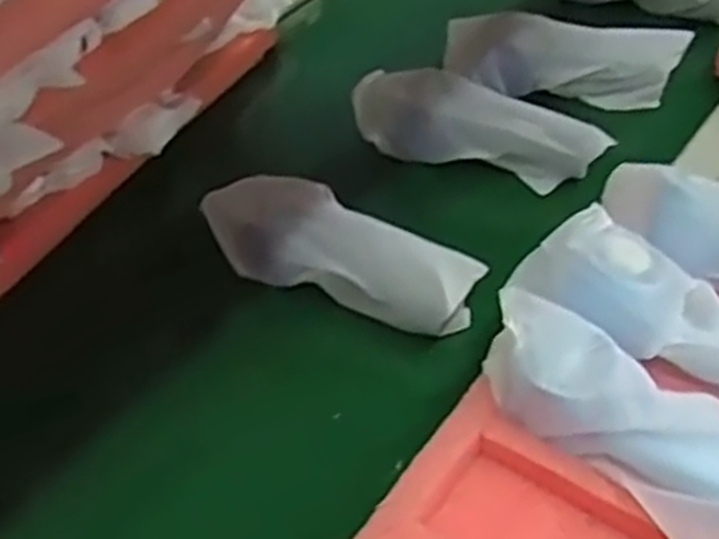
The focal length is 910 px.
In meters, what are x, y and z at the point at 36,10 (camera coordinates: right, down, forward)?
(-0.183, -0.147, 0.521)

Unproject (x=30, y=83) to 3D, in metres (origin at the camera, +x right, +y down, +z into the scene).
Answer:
(-0.205, -0.116, 0.573)

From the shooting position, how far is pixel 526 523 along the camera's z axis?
47.9cm

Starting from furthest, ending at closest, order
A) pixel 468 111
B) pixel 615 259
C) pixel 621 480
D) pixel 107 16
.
pixel 468 111 > pixel 107 16 > pixel 615 259 > pixel 621 480

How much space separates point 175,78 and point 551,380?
41.8cm

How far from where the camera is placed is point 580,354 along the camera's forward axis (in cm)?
49.4

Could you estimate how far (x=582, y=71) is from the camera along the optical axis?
764 mm

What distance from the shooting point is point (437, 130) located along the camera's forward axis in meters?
0.691

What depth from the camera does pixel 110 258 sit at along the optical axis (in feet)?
2.543

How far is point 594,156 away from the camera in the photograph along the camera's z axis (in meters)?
0.684

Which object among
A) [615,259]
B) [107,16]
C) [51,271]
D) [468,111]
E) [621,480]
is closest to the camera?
[621,480]

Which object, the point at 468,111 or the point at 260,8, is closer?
the point at 468,111

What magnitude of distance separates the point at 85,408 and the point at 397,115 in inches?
13.82

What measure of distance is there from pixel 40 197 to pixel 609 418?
43.6 cm

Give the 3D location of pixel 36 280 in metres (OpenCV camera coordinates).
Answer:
(-0.263, 0.009, 0.750)

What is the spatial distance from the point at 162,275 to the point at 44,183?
5.72 inches

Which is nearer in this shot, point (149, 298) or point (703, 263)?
point (703, 263)

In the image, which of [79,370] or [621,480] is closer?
[621,480]

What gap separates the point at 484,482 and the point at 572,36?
41.6cm

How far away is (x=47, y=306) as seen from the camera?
752 millimetres

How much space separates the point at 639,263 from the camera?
1.705 ft

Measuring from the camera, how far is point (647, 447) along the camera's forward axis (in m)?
0.460

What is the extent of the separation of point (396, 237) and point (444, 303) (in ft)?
0.170
